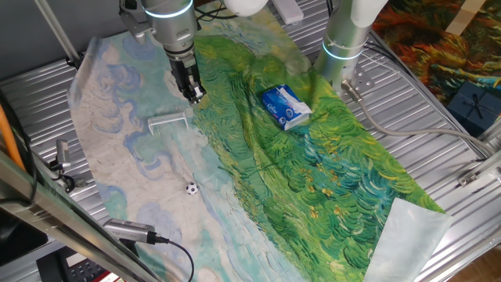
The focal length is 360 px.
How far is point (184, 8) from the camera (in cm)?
70.4
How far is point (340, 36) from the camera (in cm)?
101.8
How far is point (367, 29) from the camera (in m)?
0.999
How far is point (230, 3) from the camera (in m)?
0.633
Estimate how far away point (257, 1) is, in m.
0.648
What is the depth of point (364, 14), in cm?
92.7
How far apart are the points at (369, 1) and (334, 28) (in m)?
0.142
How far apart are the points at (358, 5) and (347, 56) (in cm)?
20.3
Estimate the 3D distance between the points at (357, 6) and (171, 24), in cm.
47.3
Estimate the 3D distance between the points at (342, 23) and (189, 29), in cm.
45.3
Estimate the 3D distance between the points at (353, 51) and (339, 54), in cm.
4.1
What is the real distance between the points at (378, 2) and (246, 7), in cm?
43.9
